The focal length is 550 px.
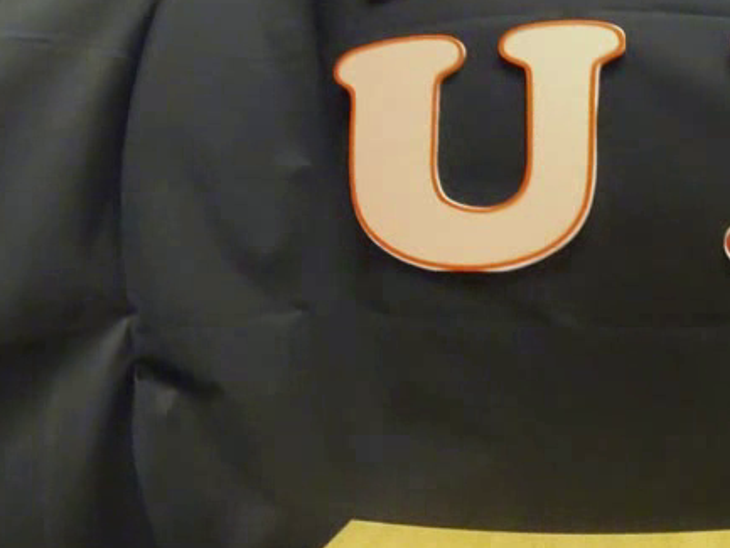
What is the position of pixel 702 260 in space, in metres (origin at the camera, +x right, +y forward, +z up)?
(0.333, 0.466, 0.024)

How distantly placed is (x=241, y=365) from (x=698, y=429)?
541 millimetres

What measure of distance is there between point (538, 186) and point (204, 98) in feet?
1.483

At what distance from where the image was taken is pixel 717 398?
464mm

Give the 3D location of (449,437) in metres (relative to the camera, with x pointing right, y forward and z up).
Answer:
(0.090, 0.587, -0.211)

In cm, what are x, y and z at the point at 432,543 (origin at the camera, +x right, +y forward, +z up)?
(5.7, 57.2, -36.0)

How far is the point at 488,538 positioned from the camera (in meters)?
0.565

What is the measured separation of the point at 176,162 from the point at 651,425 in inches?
26.40

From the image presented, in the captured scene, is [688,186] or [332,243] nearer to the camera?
[688,186]

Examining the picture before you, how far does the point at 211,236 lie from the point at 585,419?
0.505m

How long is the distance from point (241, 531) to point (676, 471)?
1.810 ft

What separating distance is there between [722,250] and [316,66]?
56.3cm

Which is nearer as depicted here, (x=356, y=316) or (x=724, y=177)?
(x=724, y=177)

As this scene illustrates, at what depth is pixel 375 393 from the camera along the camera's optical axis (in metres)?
0.622

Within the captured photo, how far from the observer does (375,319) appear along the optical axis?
0.619 metres

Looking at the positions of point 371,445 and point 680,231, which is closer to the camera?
point 680,231

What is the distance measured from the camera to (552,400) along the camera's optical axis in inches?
21.13

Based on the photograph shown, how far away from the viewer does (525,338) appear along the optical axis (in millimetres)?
547

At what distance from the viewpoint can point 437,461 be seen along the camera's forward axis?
0.595 metres

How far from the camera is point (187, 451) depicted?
2.051 feet

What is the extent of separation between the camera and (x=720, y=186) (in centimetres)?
45.6
